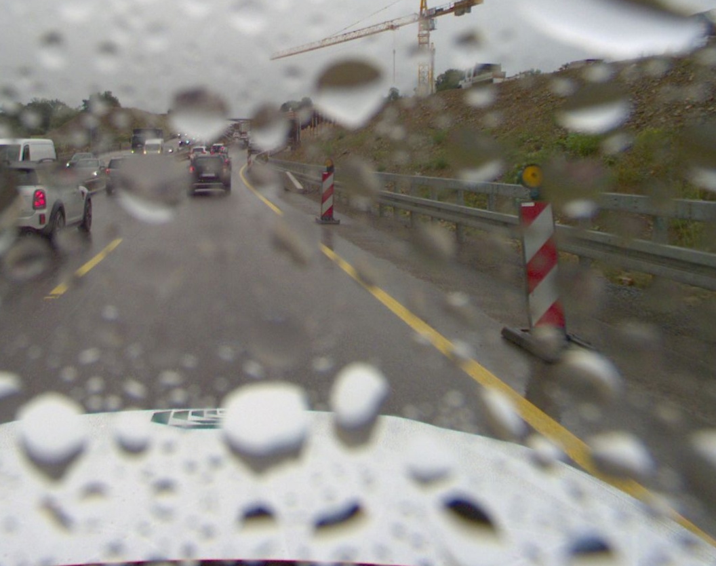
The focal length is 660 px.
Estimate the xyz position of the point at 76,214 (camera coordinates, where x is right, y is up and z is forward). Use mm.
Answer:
(-4643, 1022, 10096)

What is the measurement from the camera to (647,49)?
1010 inches

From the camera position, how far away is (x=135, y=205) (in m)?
26.3

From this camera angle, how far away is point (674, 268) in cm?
597

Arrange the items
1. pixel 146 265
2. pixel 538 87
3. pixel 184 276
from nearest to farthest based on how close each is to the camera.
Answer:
pixel 184 276, pixel 146 265, pixel 538 87

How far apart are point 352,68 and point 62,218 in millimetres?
7802

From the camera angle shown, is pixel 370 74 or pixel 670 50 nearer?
pixel 370 74

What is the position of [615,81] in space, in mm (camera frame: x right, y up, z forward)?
(8302, 6814, 24093)

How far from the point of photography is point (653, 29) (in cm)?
567

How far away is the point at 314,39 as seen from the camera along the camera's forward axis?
1477cm

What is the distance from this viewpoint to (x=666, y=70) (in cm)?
2246

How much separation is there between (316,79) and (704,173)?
7.88m

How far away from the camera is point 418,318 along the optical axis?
6.40 m

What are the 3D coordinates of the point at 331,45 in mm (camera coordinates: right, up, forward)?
(-653, 5380, 14924)

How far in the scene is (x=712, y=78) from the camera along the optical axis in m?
19.1

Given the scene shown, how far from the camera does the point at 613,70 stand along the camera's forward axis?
26138 mm

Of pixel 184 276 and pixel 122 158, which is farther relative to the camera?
pixel 122 158

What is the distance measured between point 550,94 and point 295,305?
1722 cm

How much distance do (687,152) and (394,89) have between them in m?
6.14

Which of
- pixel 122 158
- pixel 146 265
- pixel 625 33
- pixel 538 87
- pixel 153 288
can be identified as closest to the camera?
pixel 625 33

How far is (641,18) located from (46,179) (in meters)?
8.37

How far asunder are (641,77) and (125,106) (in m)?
18.5
